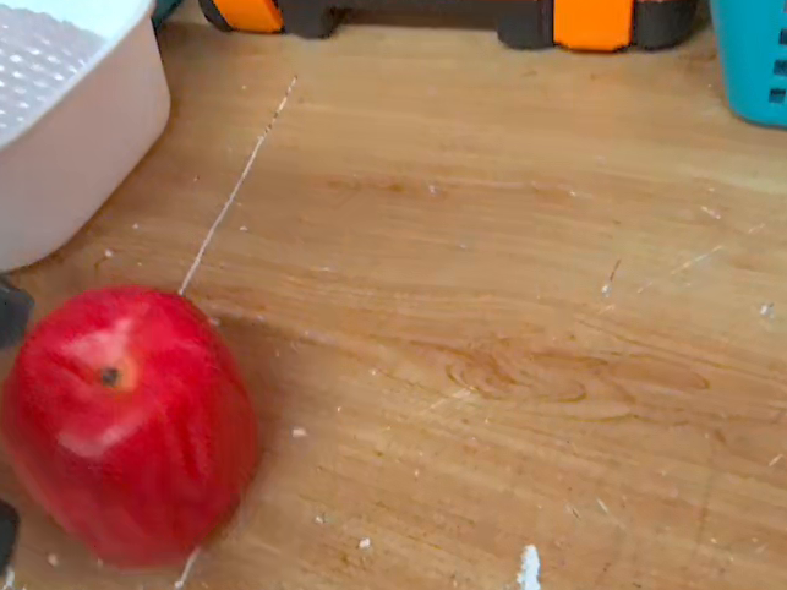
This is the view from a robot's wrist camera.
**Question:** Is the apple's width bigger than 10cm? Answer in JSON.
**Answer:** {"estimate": false}

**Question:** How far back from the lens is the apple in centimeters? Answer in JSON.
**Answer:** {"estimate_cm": 21.5}

